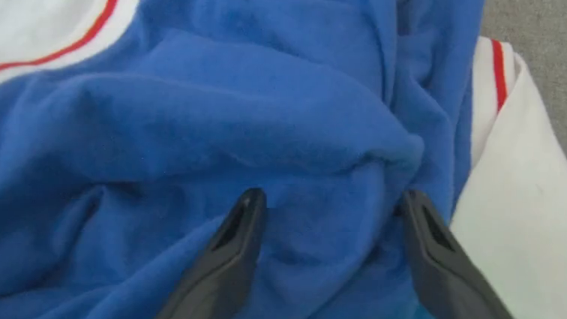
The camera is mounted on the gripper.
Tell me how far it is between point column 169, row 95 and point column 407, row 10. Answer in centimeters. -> 9.0 centimetres
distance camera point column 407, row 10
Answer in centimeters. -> 13.2 centimetres
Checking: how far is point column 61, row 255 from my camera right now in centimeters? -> 11.0 centimetres
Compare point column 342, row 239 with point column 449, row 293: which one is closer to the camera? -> point column 449, row 293
